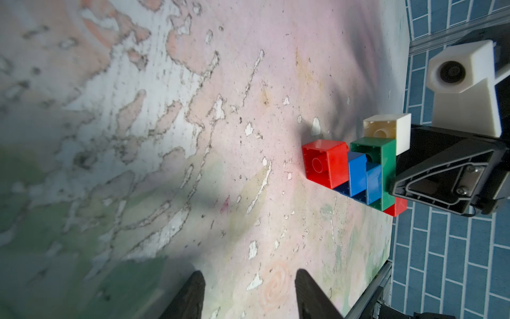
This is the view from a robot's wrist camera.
**Does the green bar @ (379, 148) appear on the left or right relative to the tool tip?**
Right

**image from the wrist: is it up or down to get on the green bar @ (379, 148)**
Up

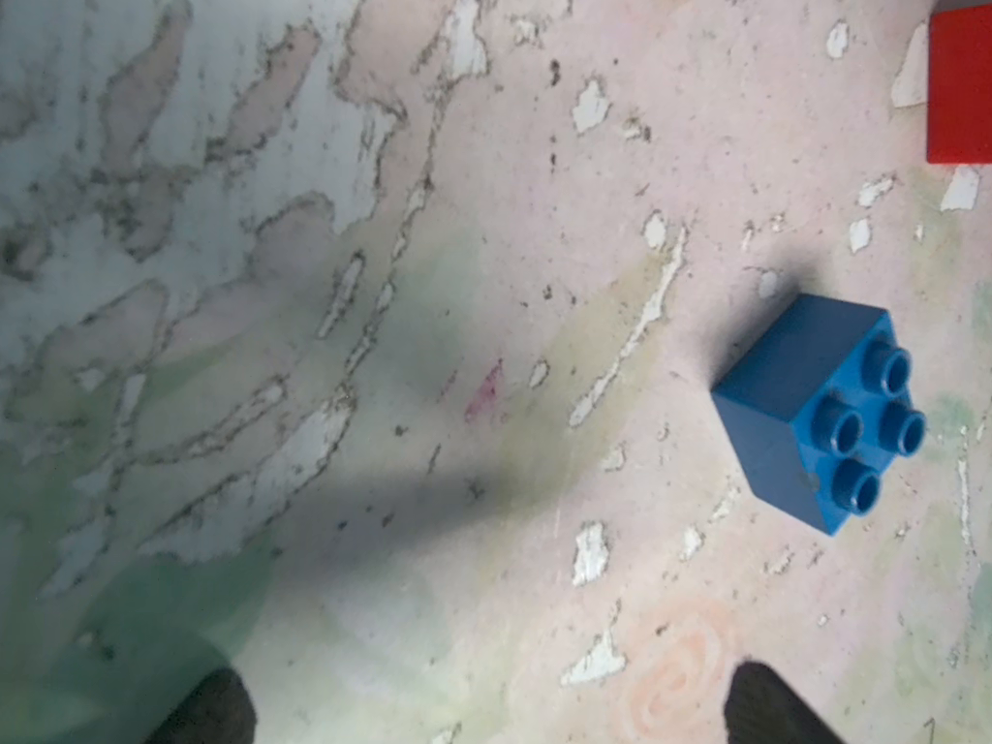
**Does the blue brick @ (814, 406) appear on the left or right relative to the tool tip?**
Right

**image from the wrist: is it up or down to get on the blue brick @ (814, 406)**
Up

